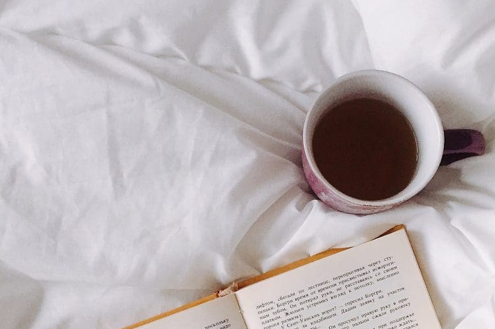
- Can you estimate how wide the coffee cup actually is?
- I'd estimate 9.0 centimeters.
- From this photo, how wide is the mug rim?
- Best guess: 8.3 centimeters.
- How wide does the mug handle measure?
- Somewhere near 2.6 centimeters.
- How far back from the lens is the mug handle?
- It's about 56.0 centimeters away.
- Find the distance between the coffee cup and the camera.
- 58.8 centimeters or so.
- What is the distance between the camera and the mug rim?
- Close to 55.8 centimeters.
